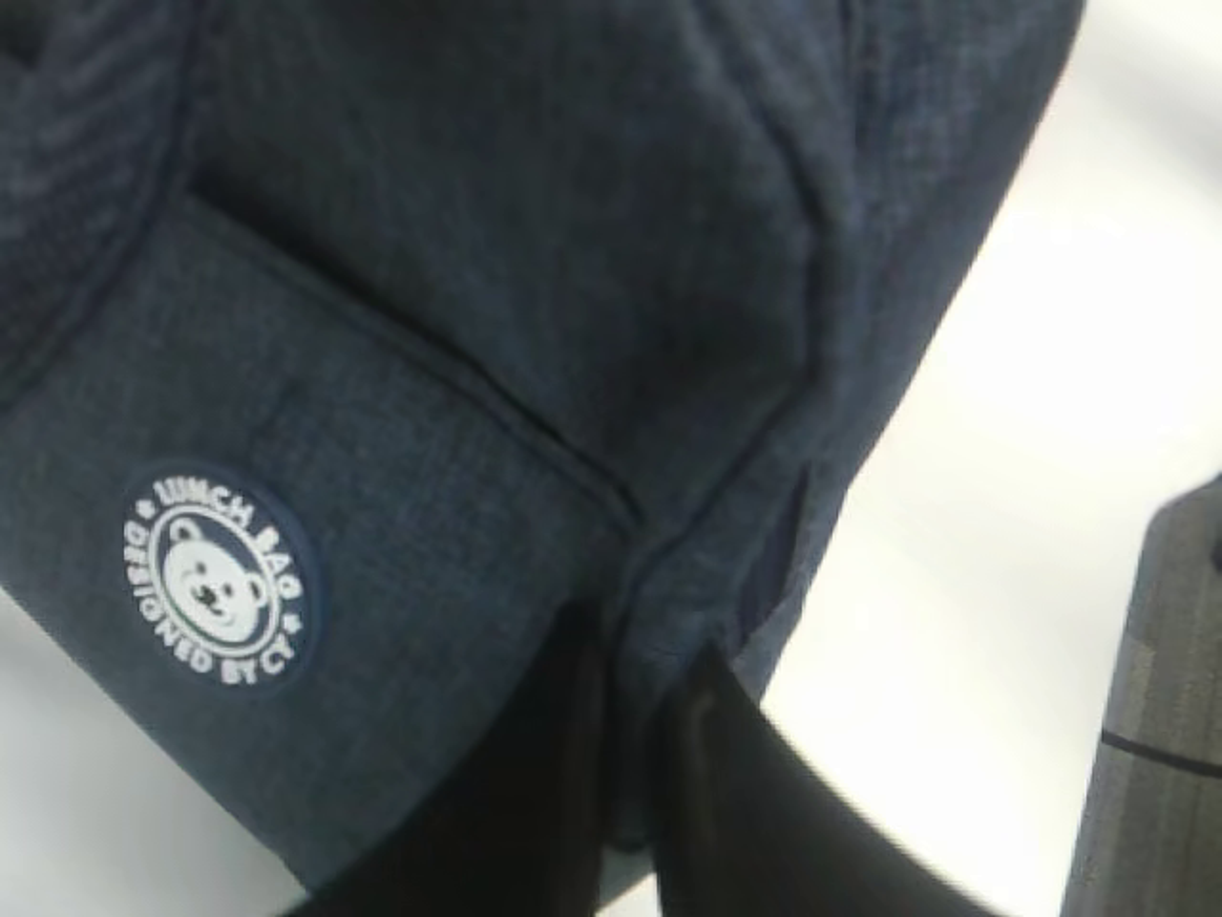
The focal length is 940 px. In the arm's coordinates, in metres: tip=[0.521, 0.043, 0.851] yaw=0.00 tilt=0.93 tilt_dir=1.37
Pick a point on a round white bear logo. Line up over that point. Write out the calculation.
Round white bear logo: pixel (220, 583)
Going straight down, the gripper lands at: (495, 810)
Error right in the image ≈ -0.053 m
Error up in the image ≈ 0.014 m
Image right, in the arm's axes = (cos(yaw), sin(yaw)) = (cos(0.00), sin(0.00)) = (1.000, 0.000)
Image up, in the arm's axes = (-sin(yaw), cos(yaw)) = (0.000, 1.000)
Move = error right × image right + error up × image up = -0.053 × (1.000, 0.000) + 0.014 × (0.000, 1.000) = (-0.053, 0.014) m
Target = tip + move = (0.521, 0.043) + (-0.053, 0.014) = (0.468, 0.057) m
Length of the move = √((-0.053)² + 0.014²) = 0.055 m
Lined up to begin with (within 0.02 m)? 0.055 ≥ 0.02, so no
